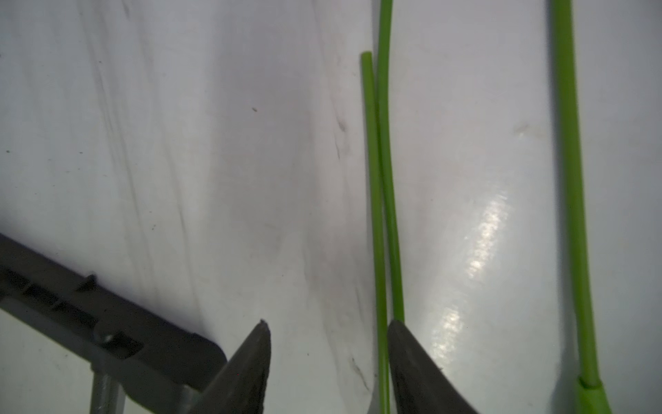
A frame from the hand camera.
| range to the green stem at (366, 56) from gripper tips | 113 millimetres |
